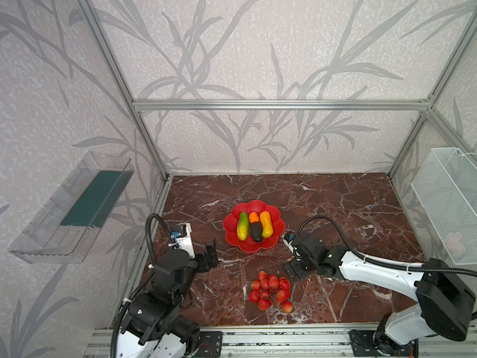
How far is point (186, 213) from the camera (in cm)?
108.2
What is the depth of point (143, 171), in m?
1.096
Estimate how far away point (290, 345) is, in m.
0.769
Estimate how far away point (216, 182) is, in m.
1.208
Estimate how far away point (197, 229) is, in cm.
103.2
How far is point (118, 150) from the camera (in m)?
0.911
